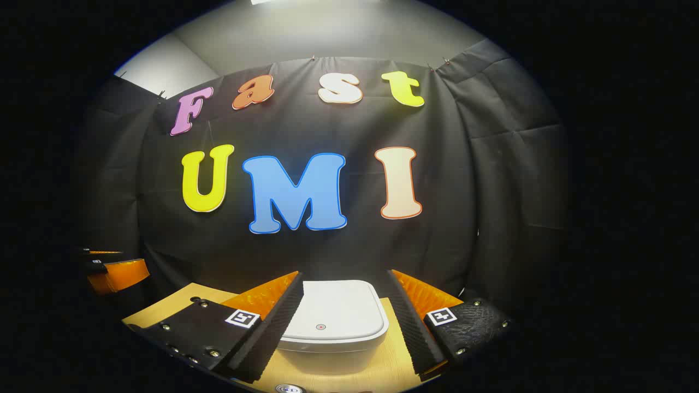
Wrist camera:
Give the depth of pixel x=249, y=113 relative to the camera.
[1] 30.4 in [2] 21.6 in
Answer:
2
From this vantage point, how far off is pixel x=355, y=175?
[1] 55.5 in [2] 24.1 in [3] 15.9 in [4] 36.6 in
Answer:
2
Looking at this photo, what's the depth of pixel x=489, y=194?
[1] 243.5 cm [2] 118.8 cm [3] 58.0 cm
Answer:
3
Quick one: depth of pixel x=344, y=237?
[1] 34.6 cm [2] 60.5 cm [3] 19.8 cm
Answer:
2
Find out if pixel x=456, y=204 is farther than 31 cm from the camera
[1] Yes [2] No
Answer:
1
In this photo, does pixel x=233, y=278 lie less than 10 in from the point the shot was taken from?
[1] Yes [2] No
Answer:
2
